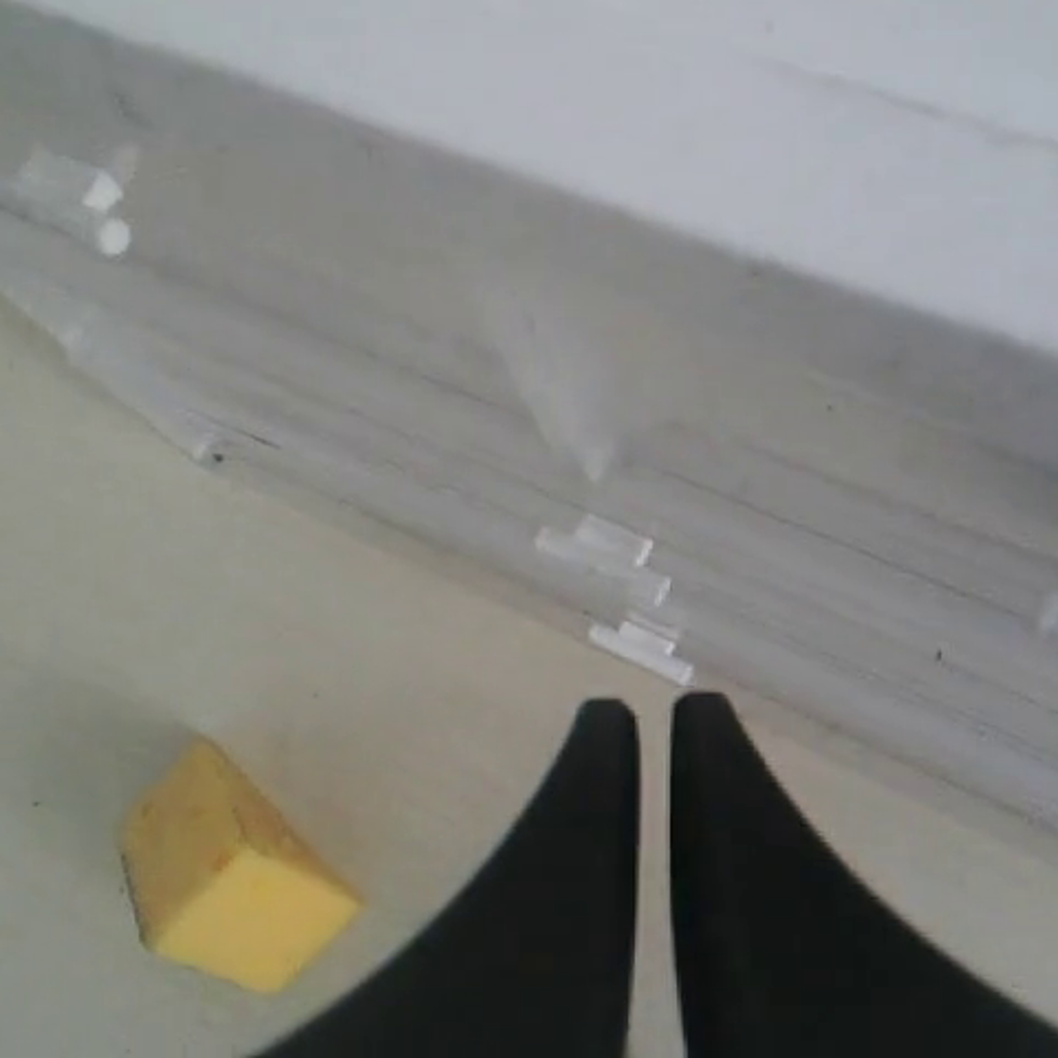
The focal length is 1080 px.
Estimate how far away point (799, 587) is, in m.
0.196
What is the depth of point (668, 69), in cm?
10.1
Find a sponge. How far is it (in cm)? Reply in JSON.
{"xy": [232, 862], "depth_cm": 26.7}
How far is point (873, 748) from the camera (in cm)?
29.8
